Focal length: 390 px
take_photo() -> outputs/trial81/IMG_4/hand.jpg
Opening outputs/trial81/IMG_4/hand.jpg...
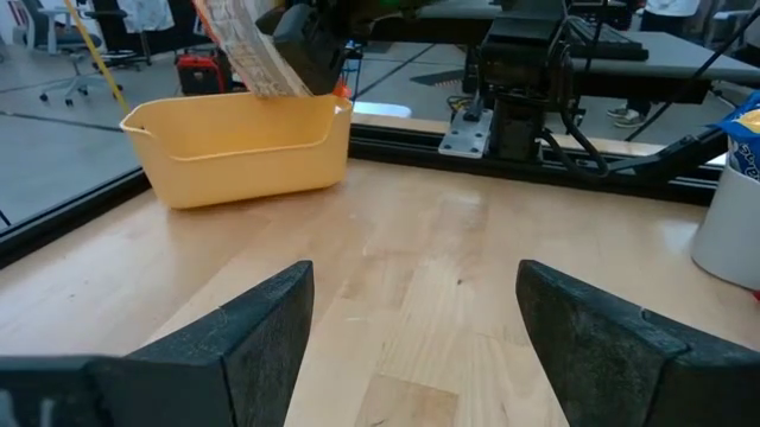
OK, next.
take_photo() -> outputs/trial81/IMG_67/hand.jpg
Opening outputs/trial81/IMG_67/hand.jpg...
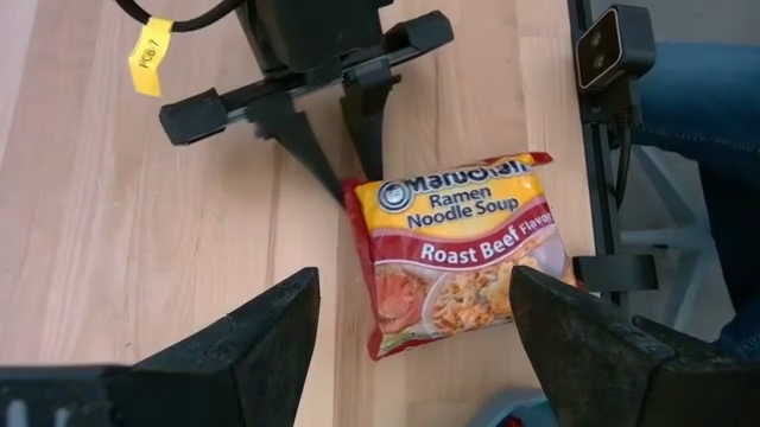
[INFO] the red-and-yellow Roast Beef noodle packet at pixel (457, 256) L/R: right
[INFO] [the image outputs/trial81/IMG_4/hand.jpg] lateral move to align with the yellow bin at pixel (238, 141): 7 in to the left
